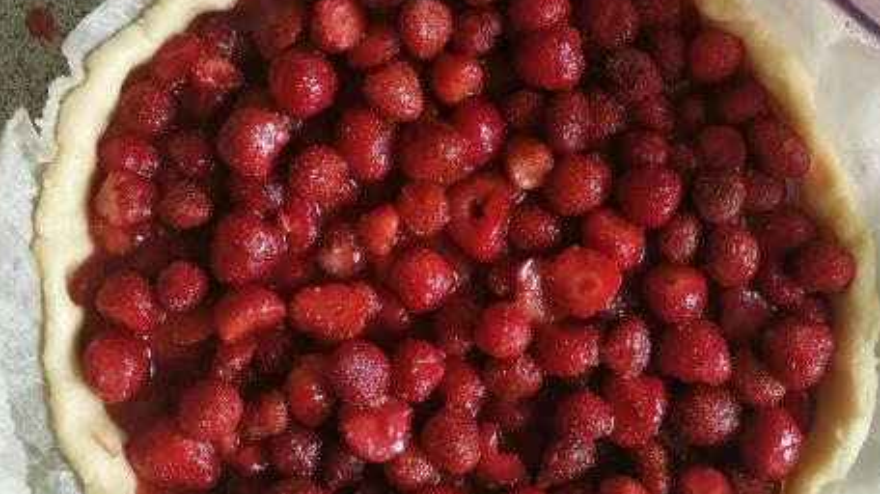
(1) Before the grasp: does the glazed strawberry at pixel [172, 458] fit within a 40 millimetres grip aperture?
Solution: Yes
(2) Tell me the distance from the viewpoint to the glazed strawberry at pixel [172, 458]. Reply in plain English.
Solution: Relative to the camera, the glazed strawberry at pixel [172, 458] sits at a depth of 58.1 centimetres.
